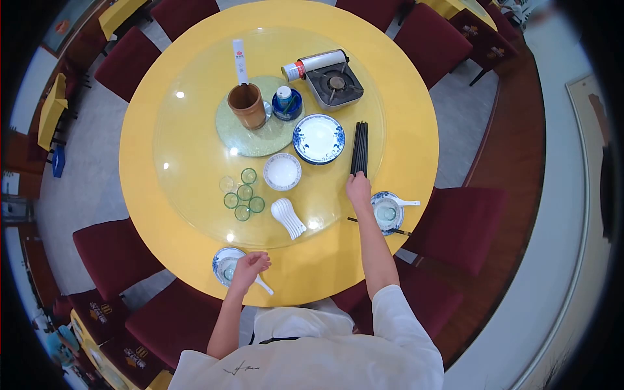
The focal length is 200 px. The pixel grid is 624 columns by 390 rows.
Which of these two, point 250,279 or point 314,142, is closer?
point 250,279

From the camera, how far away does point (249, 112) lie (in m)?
0.548

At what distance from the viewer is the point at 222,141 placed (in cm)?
67.0

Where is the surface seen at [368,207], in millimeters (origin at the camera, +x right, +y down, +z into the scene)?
(154, 39, 518)

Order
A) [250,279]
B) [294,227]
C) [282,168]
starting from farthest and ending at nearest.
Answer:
1. [294,227]
2. [282,168]
3. [250,279]

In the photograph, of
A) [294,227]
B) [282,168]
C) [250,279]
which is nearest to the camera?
[250,279]

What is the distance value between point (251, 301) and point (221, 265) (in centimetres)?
19.9

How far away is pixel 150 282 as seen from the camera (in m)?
1.277

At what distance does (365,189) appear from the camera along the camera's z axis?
54.1 centimetres

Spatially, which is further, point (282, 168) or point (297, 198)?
point (297, 198)

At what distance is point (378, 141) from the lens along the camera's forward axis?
71.4 centimetres

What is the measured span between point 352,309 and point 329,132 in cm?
96.9

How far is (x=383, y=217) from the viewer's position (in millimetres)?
662

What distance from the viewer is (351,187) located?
56.0 cm

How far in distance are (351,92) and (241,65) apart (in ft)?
1.236

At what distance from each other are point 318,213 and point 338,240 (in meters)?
0.120

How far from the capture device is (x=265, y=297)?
2.183ft

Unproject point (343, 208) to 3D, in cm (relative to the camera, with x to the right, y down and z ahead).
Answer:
(11.6, 5.4, 69.5)

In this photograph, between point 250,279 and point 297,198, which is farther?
point 297,198

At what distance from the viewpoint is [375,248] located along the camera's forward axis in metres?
0.436

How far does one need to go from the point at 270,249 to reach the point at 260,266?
0.173 m

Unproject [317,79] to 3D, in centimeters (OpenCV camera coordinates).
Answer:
(2.4, -38.9, 61.1)

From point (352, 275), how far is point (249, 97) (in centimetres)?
71.0
